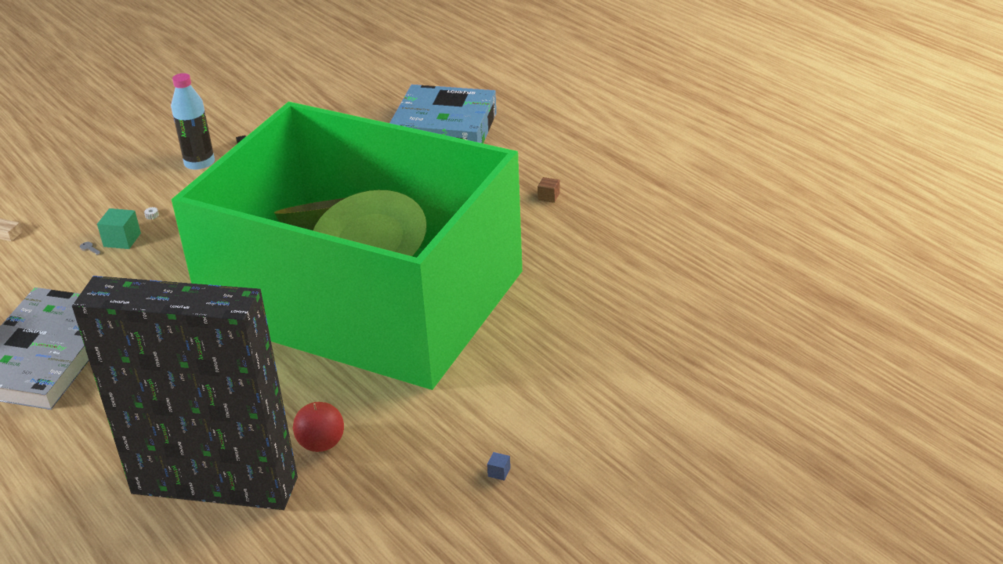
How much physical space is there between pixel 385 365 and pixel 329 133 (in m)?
0.415

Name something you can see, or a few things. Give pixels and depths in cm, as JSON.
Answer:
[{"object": "block", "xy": [498, 466], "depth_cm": 160.6}, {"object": "bottle", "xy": [191, 124], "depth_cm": 219.6}]

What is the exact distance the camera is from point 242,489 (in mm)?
1580

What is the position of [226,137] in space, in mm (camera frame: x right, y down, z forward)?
(-510, -269, 2336)

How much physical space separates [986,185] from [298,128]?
1145 millimetres

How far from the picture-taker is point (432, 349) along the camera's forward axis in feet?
5.670

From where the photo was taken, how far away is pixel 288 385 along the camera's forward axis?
1.781m

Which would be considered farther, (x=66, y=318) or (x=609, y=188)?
(x=609, y=188)

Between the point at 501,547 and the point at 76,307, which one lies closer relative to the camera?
the point at 76,307

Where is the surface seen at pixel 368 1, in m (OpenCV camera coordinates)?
(-0.294, -0.619, 2.780)

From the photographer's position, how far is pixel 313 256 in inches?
67.27

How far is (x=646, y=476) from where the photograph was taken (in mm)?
1613

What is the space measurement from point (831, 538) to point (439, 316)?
587 millimetres

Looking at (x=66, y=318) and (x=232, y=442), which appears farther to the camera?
(x=66, y=318)

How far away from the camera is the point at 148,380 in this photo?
1.488m

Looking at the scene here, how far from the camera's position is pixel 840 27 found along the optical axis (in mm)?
2594

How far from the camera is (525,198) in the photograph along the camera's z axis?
2134mm

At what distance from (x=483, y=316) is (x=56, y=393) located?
617mm
